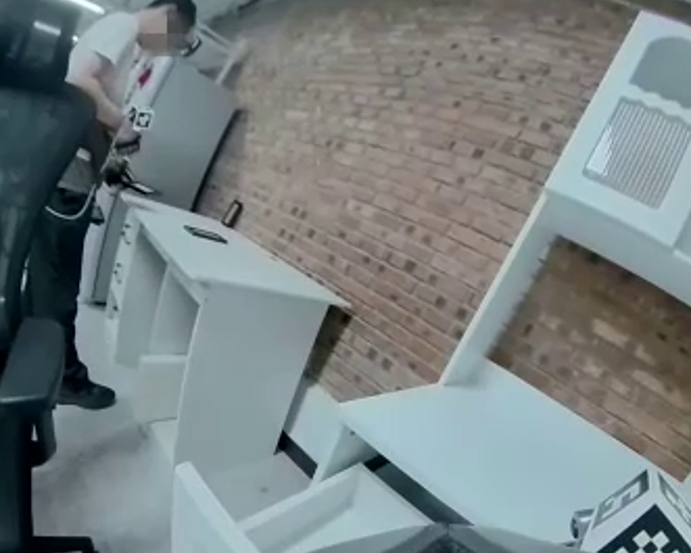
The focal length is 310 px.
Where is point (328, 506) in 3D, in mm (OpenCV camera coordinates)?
(-47, 352, 421)

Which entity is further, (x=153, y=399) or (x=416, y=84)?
(x=416, y=84)

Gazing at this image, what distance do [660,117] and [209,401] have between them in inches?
55.98

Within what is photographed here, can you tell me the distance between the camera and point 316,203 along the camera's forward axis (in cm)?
153.2

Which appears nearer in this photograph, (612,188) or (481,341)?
(612,188)

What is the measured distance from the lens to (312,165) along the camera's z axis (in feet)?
5.285

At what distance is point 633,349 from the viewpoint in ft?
2.044

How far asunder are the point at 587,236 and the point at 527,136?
48.9 centimetres

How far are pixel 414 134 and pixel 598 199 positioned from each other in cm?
87.1

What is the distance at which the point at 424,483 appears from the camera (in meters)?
0.311

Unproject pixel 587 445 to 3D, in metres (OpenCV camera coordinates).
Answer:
(0.630, 0.427, 0.581)

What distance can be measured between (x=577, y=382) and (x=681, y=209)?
1.810 ft

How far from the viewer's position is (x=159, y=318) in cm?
109.4

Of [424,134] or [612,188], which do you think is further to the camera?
[424,134]

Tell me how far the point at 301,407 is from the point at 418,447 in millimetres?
1047

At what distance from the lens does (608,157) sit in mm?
542

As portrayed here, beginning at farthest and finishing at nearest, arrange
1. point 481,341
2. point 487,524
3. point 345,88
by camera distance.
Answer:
point 345,88 → point 481,341 → point 487,524

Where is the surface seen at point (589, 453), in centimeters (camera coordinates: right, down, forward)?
(63.2, 44.7, 56.8)

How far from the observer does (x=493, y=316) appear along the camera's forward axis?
2.367ft

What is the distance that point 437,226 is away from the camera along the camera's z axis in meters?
1.117

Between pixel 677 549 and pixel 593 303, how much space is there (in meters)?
0.849

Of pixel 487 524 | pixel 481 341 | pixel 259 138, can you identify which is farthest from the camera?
pixel 259 138

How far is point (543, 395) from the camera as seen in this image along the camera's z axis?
2.299 feet
